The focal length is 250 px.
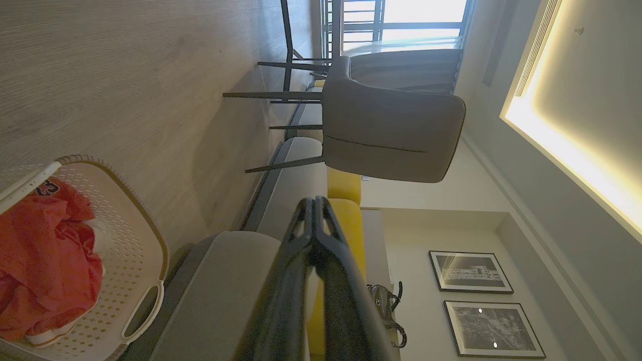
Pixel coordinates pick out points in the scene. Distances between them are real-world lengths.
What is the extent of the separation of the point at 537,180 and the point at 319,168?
2.370 metres

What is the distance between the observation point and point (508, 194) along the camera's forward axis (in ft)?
9.026

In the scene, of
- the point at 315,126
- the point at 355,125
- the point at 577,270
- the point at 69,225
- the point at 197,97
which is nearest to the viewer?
the point at 69,225

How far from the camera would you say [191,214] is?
2.642 ft

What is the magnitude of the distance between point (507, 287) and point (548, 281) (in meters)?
0.411

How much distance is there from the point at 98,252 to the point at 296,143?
1441mm

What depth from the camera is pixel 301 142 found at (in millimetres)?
1816

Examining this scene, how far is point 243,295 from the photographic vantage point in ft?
1.941

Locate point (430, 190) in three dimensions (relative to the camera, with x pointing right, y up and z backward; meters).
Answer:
(1.325, -0.215, -2.918)

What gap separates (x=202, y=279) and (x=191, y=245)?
8.99 inches

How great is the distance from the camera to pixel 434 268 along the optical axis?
8.386 feet

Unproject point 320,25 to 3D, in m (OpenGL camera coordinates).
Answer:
(0.009, 1.927, -3.195)

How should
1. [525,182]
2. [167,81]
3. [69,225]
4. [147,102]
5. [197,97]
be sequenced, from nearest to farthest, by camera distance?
[69,225] → [147,102] → [167,81] → [197,97] → [525,182]

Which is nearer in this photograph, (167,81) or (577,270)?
(167,81)

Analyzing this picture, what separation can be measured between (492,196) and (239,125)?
2.921 metres

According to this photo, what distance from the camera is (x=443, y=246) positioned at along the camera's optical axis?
2.756 meters

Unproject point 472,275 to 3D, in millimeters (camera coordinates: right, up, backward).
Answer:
(1536, -1036, -2420)

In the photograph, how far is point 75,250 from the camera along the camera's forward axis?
38.6cm

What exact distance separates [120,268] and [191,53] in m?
0.659

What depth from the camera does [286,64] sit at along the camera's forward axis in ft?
4.517

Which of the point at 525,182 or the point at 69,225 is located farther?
the point at 525,182

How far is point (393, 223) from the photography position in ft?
9.786

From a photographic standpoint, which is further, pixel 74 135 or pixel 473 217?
pixel 473 217
